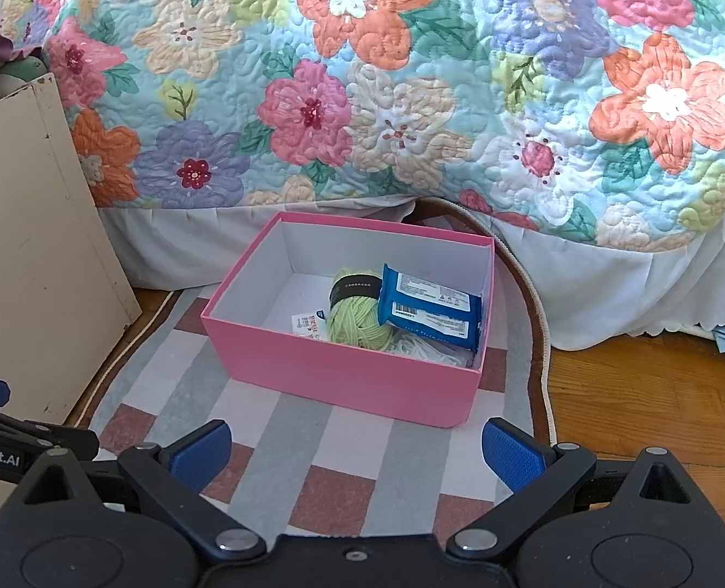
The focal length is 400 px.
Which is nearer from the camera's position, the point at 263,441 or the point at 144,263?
the point at 263,441

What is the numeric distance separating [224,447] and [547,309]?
458 millimetres

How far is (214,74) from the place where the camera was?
0.471 meters

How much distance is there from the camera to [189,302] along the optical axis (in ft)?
1.890

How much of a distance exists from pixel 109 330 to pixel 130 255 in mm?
131

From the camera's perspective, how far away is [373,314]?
17.28 inches

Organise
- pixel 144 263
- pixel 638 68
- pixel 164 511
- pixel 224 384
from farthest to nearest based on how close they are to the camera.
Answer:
pixel 144 263
pixel 224 384
pixel 638 68
pixel 164 511

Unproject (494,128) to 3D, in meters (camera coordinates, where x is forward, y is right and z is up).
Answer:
(0.395, 0.141, 0.181)

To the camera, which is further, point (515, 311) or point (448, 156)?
point (515, 311)

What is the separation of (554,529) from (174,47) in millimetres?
613

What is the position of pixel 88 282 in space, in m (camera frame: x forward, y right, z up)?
(0.448, -0.363, 0.024)

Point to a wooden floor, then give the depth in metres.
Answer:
(655,400), 0.417 metres

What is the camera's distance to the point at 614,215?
0.373 metres

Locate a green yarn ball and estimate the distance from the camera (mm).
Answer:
(358, 318), 436 mm

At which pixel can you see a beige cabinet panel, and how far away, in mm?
(11, 260), 320 mm

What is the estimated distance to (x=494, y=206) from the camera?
448 mm

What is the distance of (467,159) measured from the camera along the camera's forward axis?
41.5cm

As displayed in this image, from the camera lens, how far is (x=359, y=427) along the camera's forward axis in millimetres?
413

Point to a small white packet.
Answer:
(308, 326)

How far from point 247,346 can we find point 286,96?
340 mm

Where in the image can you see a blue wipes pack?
(430, 308)

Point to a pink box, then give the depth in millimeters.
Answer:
(346, 378), 387 millimeters

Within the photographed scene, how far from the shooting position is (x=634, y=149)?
1.080ft
